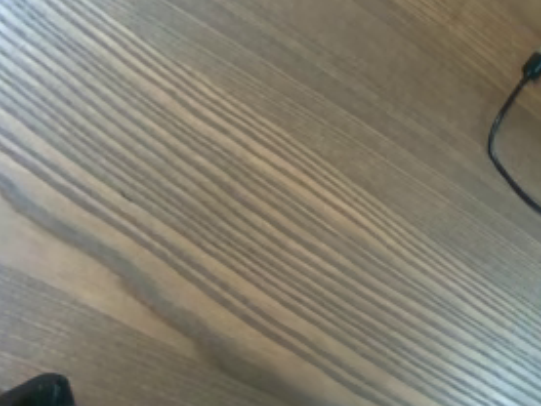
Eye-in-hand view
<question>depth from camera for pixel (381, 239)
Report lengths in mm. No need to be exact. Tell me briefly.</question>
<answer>Somewhere near 431 millimetres.</answer>
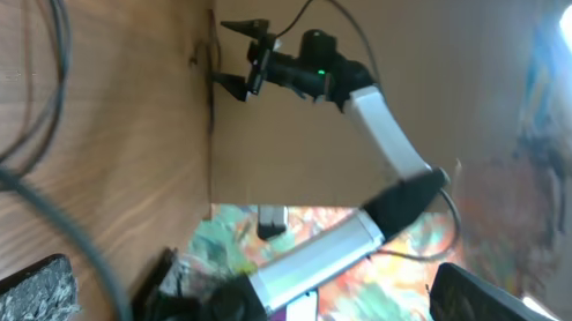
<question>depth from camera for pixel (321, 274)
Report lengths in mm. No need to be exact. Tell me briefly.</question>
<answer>Somewhere near 509 millimetres.</answer>
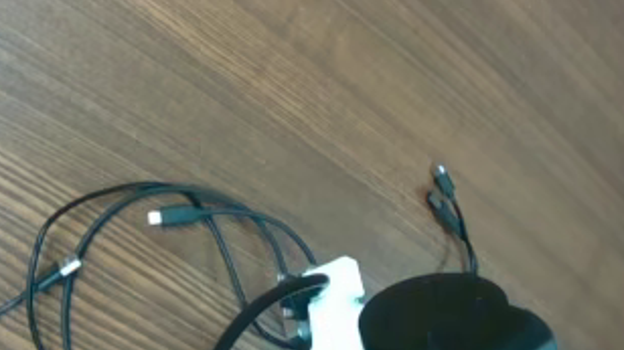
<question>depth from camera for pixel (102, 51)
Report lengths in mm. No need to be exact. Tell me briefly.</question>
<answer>Somewhere near 410 millimetres.</answer>
